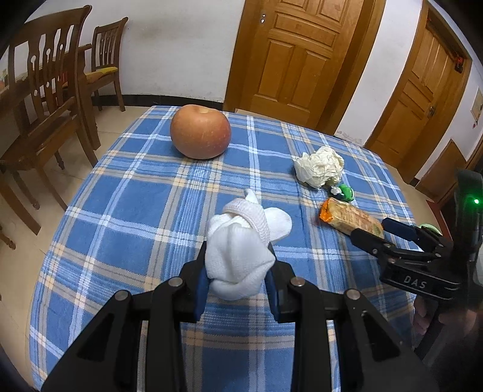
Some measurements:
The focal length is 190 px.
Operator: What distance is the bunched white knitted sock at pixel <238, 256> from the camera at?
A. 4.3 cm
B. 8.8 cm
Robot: B.
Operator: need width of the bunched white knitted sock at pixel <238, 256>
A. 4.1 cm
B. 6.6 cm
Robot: A.
